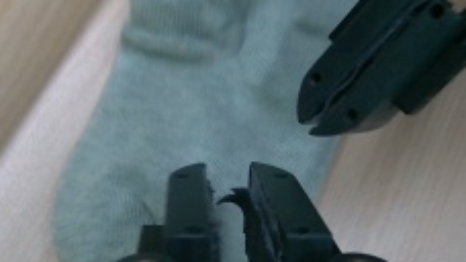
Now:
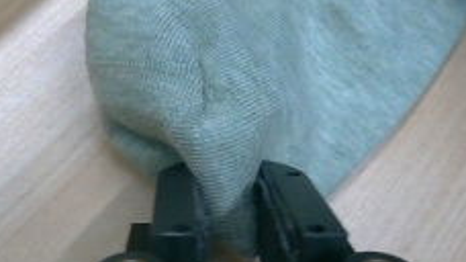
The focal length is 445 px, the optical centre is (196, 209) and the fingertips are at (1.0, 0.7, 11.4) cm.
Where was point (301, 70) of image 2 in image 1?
[242, 140]
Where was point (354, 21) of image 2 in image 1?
[269, 91]
